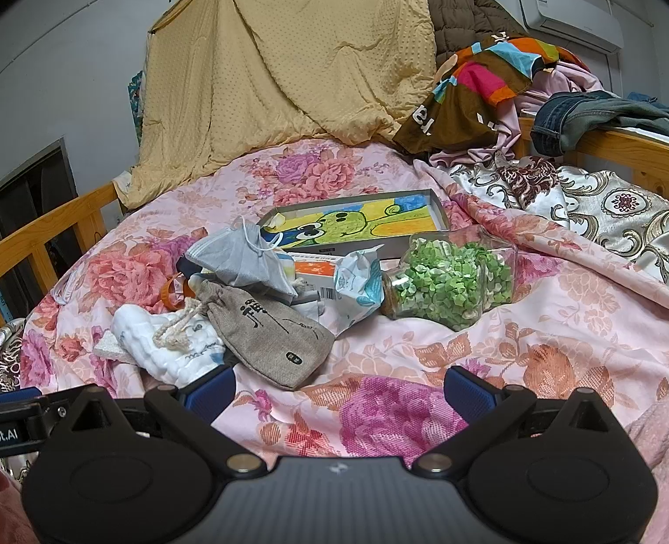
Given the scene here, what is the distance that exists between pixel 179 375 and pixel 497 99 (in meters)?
0.825

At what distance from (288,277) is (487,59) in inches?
31.33

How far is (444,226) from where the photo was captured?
0.543 m

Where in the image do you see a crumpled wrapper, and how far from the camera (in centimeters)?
(358, 283), 33.0 centimeters

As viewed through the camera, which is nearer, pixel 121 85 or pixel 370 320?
pixel 370 320

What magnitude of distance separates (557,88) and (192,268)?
959 mm

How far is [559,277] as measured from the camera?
0.315 m

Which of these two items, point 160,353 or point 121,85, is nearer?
point 160,353

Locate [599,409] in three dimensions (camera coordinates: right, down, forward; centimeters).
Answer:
(7.2, 3.6, 6.0)

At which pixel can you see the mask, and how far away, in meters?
(244,257), 0.322 meters

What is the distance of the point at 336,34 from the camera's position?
107.6cm

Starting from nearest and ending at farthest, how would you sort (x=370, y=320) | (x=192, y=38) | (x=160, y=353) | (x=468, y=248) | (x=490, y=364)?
(x=160, y=353)
(x=490, y=364)
(x=370, y=320)
(x=468, y=248)
(x=192, y=38)

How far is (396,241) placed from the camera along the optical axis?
0.457 m

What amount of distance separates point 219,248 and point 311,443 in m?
0.206

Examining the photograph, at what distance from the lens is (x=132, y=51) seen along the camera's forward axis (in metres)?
1.090

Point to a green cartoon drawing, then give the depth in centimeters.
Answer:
(358, 226), 63.0 centimeters

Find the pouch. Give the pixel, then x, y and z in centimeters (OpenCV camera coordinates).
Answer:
(270, 336), at (-5.6, 5.6, 27.8)

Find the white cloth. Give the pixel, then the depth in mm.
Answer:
(147,343), 239 mm

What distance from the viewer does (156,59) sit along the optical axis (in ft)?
3.543

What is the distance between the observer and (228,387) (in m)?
0.115

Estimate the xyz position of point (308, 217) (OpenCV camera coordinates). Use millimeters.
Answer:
(-57, -122, 721)

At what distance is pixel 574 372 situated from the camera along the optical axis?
21.0 cm
